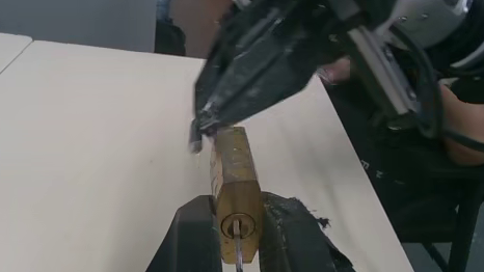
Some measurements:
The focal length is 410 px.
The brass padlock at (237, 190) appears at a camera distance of 94 mm.
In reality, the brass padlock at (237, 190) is 11 mm wide.
